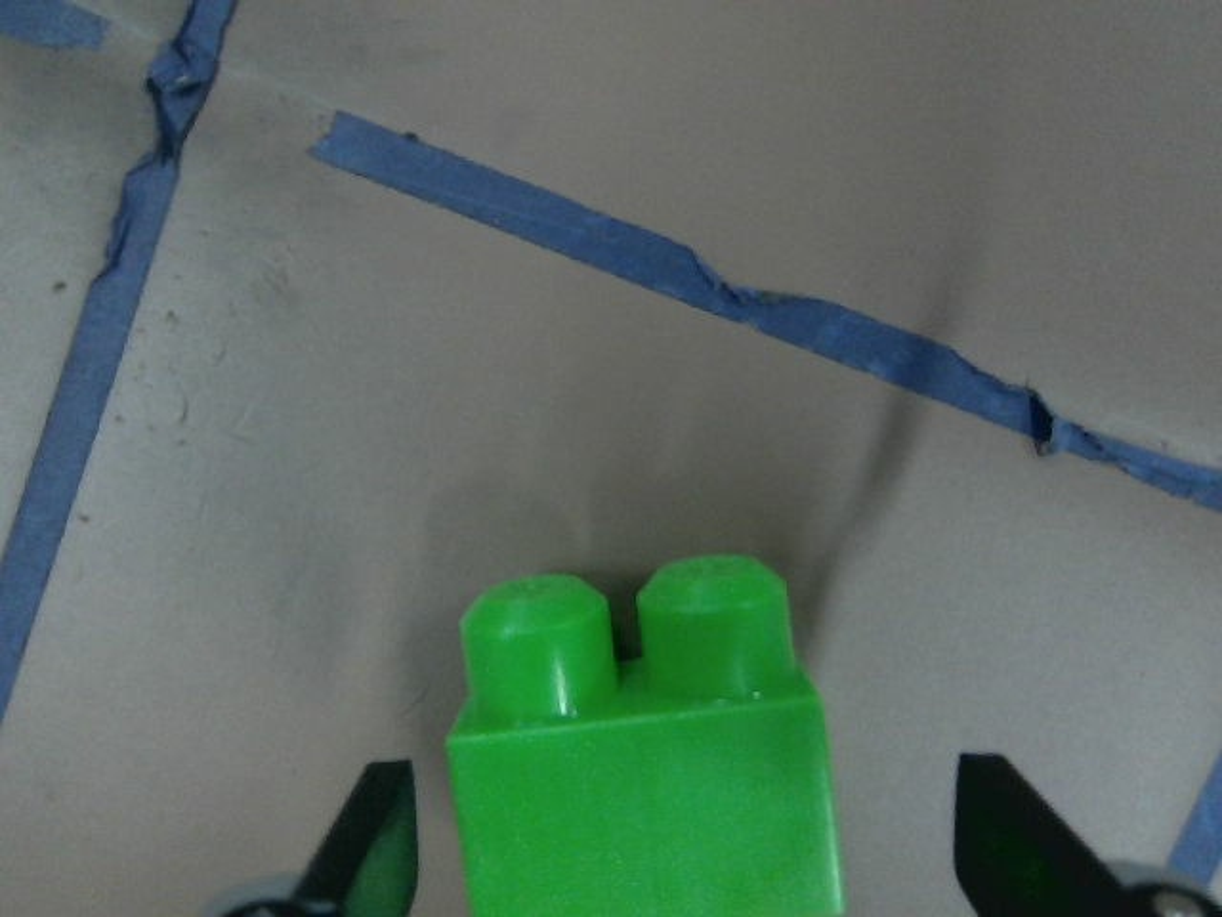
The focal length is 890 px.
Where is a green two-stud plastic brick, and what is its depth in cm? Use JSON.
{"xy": [655, 784], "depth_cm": 14.3}
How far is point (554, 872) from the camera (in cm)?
14.4
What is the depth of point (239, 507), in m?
0.174
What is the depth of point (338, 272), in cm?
16.8
